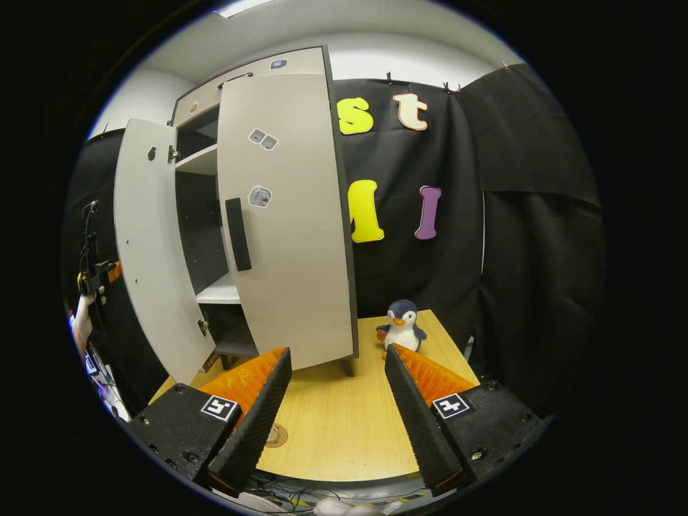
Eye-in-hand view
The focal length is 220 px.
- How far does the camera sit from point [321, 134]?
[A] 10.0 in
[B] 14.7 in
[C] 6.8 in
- B
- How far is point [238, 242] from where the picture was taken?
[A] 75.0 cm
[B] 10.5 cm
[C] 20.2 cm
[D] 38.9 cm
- D
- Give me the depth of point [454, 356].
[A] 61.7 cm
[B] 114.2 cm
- A
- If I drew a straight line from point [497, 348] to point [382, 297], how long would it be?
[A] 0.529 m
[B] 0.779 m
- B
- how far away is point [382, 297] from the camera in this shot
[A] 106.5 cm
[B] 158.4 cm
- A
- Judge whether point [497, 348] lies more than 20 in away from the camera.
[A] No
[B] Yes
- B
